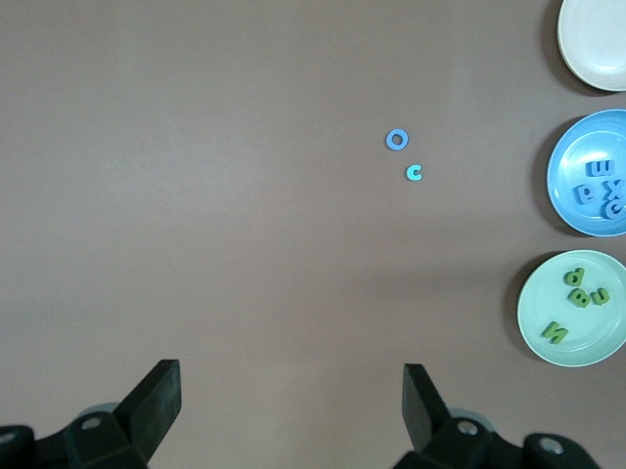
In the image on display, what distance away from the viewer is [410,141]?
60.7 cm

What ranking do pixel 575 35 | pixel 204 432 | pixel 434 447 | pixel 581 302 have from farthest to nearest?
pixel 204 432 → pixel 581 302 → pixel 575 35 → pixel 434 447

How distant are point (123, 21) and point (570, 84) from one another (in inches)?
28.01

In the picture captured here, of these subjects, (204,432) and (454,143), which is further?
(204,432)

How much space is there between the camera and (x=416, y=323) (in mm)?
644

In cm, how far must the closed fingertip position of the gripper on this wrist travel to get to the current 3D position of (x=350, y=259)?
47.2

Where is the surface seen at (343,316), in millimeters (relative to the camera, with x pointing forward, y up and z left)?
(643, -131, -47)

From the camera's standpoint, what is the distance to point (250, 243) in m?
0.628

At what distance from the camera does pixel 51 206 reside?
2.034 feet

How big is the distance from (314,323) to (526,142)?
0.458 metres

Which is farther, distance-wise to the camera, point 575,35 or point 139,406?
point 575,35

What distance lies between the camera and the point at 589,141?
0.600 meters

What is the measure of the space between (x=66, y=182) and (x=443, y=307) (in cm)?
66.0

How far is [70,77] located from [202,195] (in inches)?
10.90

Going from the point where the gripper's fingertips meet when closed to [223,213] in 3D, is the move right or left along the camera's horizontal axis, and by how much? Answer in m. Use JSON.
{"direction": "left", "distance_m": 0.141}

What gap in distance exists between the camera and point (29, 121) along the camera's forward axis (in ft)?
1.979

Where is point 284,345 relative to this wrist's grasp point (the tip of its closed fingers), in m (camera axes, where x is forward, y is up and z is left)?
(0.484, -0.121, 0.044)

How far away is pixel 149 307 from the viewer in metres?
0.641

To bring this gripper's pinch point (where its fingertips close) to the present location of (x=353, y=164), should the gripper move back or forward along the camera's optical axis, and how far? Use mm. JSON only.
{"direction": "forward", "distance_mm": 448}

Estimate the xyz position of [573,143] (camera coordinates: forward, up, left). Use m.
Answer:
(0.600, 0.153, -0.411)

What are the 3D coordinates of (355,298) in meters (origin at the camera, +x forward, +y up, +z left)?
(0.639, -0.101, -0.066)

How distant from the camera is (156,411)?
129 mm

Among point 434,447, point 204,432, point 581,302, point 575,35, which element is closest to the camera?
point 434,447

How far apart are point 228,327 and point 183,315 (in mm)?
79

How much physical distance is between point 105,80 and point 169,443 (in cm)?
62.5

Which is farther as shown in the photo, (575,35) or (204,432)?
(204,432)

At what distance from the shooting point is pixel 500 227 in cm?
62.4
